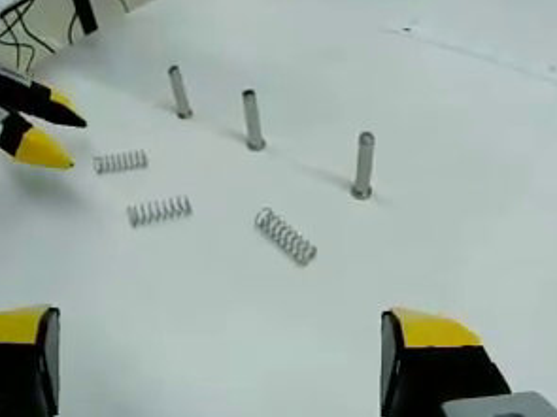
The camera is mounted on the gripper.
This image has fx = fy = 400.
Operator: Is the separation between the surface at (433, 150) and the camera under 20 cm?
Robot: nope
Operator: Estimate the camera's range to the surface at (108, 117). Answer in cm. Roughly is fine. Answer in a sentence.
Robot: In camera coordinates, the surface at (108, 117) has a depth of 41 cm.
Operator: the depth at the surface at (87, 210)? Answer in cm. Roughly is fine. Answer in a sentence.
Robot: Seen from the camera, the surface at (87, 210) lies at a depth of 32 cm.
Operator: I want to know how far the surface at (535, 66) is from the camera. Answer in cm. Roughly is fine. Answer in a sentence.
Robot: Seen from the camera, the surface at (535, 66) lies at a depth of 42 cm.
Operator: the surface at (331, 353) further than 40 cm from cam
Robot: nope
